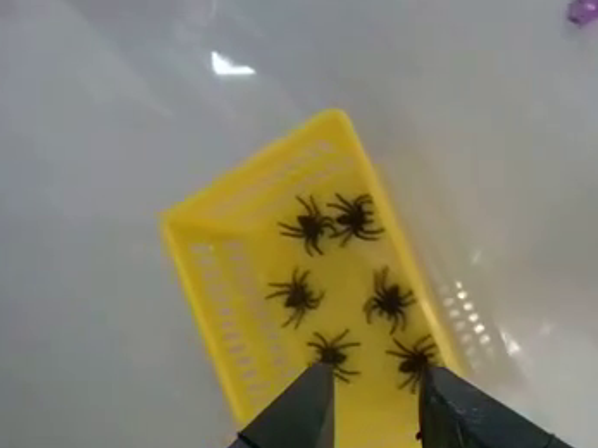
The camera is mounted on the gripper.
- Would moving the gripper left take it toward the black spider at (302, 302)? Write 1 for yes and 0 for no.
= 1
- Determine whether the yellow basket at (233, 254) lies to the left or right of the gripper fingers in image coordinates.
= left
